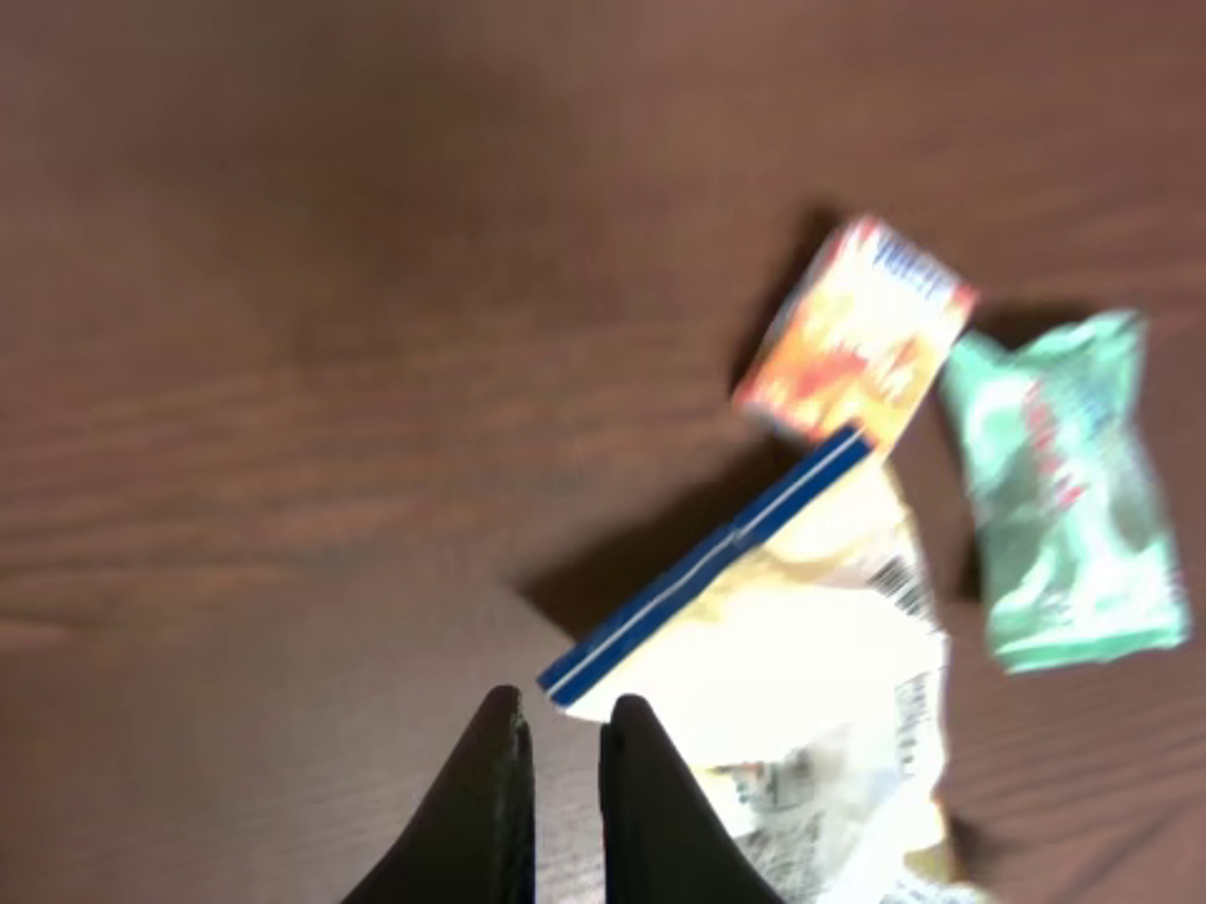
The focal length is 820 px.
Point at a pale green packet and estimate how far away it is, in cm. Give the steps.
Location: (1079, 548)
Endpoints: (1040, 338), (1090, 661)
Size in pixels = √((1090 - 1040)² + (661 - 338)²) = 327 px
Actual size ≈ 12.8 cm
Distance = focal length · actual size / size in pixels = 820 · 12.8 / 327 = 32.1 cm
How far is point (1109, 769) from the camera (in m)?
0.33
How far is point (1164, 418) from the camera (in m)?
0.35
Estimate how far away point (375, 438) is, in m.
0.30
